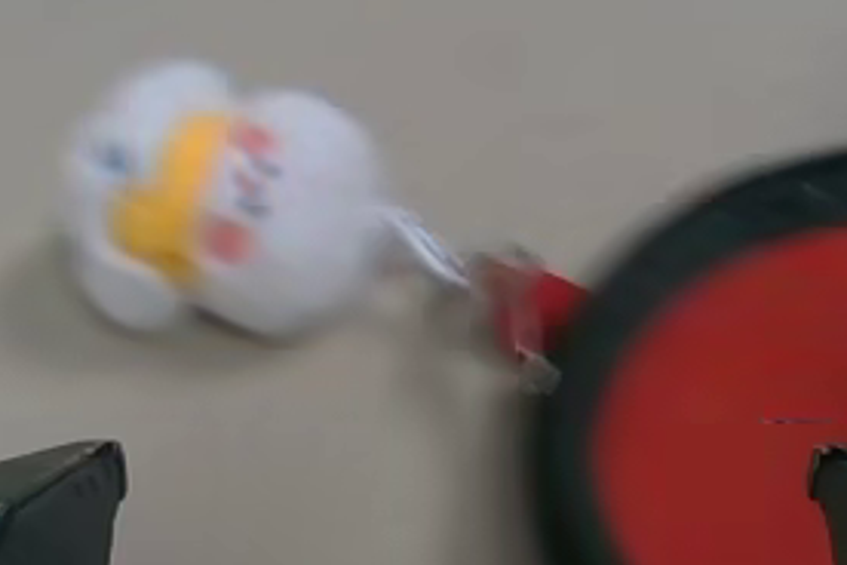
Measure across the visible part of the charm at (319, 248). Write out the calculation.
Actual size ≈ 4.5 cm
Endpoints: (307, 331), (340, 112)
Apparent size = sqrt((340 - 307)^2 + (331 - 112)^2) = 221 px
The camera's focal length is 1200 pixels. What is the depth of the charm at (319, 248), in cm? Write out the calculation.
Distance = focal length * actual size / apparent size = 1200 * 4.5 / 221 = 24.4 cm
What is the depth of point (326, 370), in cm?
25.2
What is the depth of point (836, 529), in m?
0.102
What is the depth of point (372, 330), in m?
0.258
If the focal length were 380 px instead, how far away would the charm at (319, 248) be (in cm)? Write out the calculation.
Distance = focal length * actual size / apparent size = 380 * 4.5 / 221 = 7.7 cm
